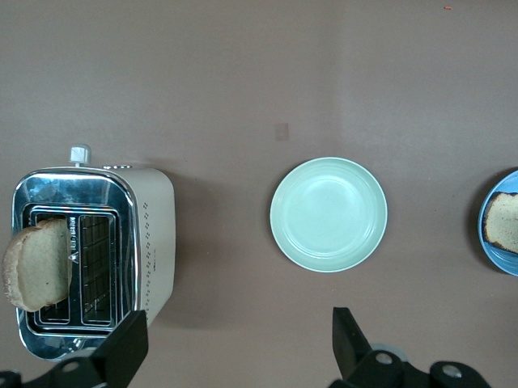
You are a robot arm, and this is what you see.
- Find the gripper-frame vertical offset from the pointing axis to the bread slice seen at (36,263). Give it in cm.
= 3.0 down
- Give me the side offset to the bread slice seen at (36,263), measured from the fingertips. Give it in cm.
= 24.8 to the left
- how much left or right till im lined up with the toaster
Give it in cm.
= 16.0 to the left
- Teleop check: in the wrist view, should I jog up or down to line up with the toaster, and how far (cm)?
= 3.1 up
